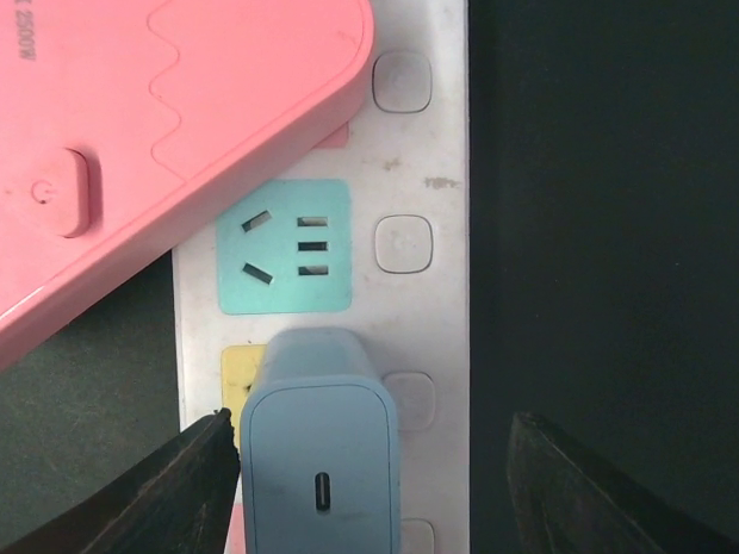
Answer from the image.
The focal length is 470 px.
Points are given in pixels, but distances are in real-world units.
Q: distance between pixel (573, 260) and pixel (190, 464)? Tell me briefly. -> Looks like 0.136 meters.
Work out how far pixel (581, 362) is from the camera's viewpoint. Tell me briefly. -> 0.163 meters from the camera.
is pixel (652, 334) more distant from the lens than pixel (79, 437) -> Yes
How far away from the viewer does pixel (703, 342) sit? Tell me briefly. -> 0.168 meters.
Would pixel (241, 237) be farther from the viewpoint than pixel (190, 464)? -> Yes
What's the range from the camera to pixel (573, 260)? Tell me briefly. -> 0.160 meters from the camera.
